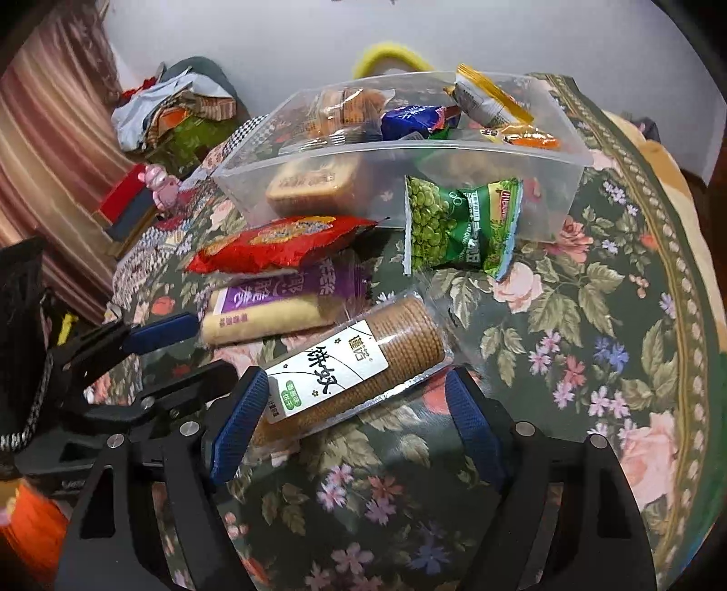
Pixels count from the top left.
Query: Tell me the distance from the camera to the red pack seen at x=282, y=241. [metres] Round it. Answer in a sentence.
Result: From the lens, the red pack seen at x=282, y=241 is about 0.15 m away.
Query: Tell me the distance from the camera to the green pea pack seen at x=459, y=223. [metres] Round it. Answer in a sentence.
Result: From the lens, the green pea pack seen at x=459, y=223 is about 0.14 m away.
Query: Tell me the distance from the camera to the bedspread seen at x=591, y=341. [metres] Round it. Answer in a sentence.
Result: From the lens, the bedspread seen at x=591, y=341 is about 0.11 m away.
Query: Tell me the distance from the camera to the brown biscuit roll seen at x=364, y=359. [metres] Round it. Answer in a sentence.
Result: From the lens, the brown biscuit roll seen at x=364, y=359 is about 0.11 m away.
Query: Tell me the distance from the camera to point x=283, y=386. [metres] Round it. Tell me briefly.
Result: From the lens, point x=283, y=386 is about 0.11 m away.
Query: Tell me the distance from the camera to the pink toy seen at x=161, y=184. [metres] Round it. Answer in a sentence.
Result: From the lens, the pink toy seen at x=161, y=184 is about 0.77 m away.
